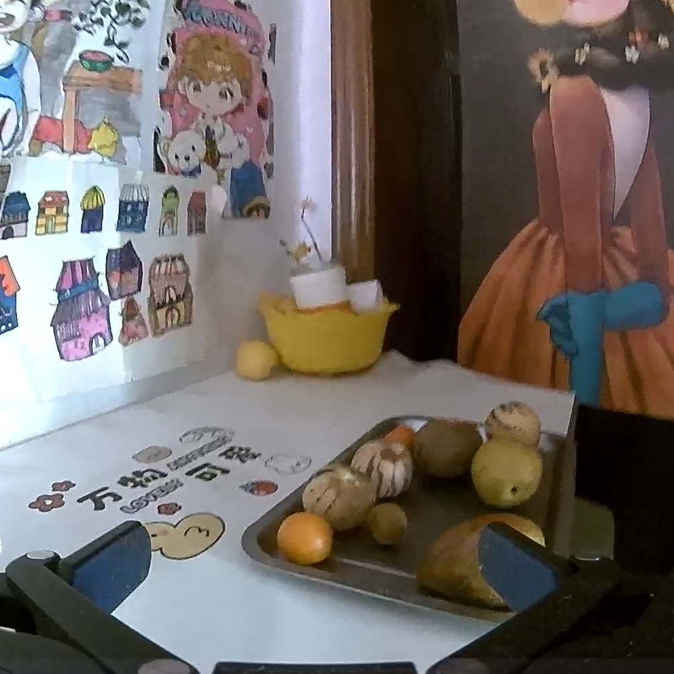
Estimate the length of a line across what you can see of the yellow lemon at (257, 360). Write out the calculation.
Real size ~ 5.9 cm
Opposite edges: (236, 360), (277, 360)
Size in pixels = 277 - 236 = 41 px
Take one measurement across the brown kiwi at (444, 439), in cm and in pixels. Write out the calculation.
Real size ~ 5.0 cm
Opposite edges: (444, 418), (444, 477)
Size in pixels = 477 - 418 = 59 px
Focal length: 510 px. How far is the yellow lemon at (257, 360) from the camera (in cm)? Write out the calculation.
Distance = focal length * real size / size in pixels = 510 * 5.9 / 41 = 73.4 cm
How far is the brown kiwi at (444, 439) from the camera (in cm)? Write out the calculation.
Distance = focal length * real size / size in pixels = 510 * 5.0 / 59 = 43.2 cm
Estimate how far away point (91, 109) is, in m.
0.465
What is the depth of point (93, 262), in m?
0.520
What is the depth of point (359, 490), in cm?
34.2
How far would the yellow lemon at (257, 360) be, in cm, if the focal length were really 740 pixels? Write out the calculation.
Distance = focal length * real size / size in pixels = 740 * 5.9 / 41 = 106.5 cm
